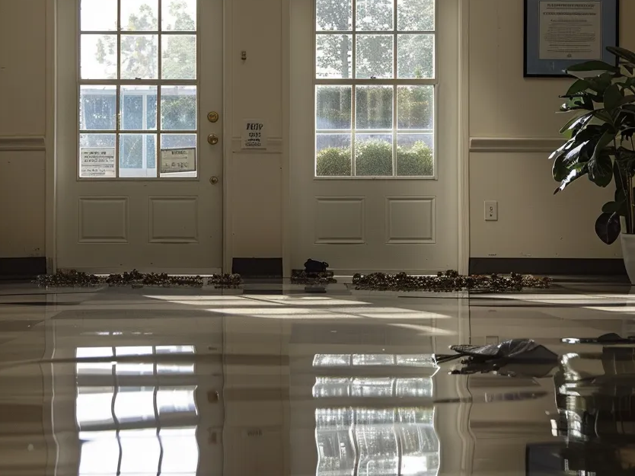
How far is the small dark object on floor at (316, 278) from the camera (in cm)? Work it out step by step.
Edge pixels: (289, 277), (336, 279)
Physical span ≈ 27.7 cm
Span in the image = √((336 - 289)² + (279 - 277)²) = 47 px
Focal length ≈ 1040 px
Distance from the camera = focal length × physical span / span in the image = 1040 × 27.7 / 47 = 612.9 cm
